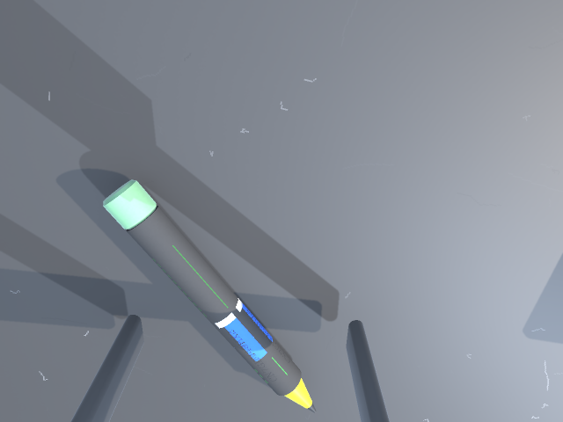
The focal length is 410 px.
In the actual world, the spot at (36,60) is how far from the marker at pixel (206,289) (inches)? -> Around 3.2 in.
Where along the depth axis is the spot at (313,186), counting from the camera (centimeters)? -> Around 12.9 cm.
